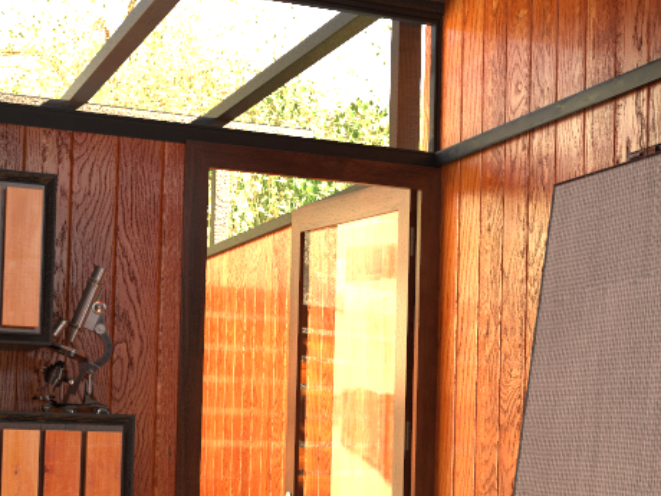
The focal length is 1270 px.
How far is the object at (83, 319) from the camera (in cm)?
300.7
